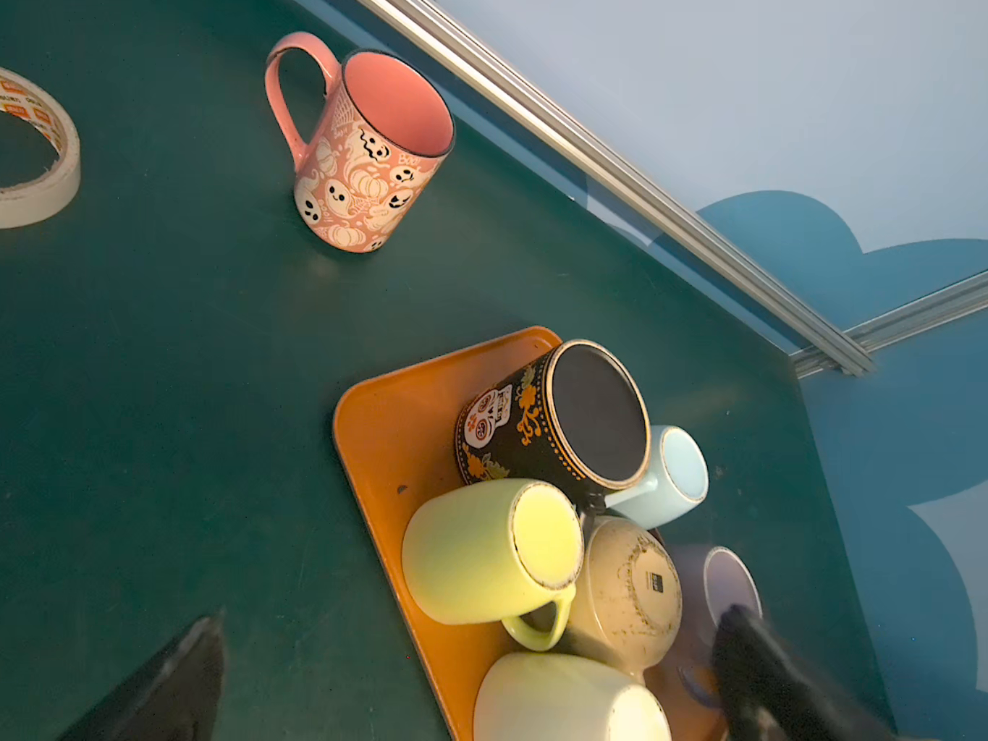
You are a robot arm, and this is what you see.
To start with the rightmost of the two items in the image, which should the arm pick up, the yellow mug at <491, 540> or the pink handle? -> the yellow mug
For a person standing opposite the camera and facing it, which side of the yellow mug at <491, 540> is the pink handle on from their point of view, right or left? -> right
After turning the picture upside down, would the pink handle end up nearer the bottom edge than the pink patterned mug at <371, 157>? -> yes
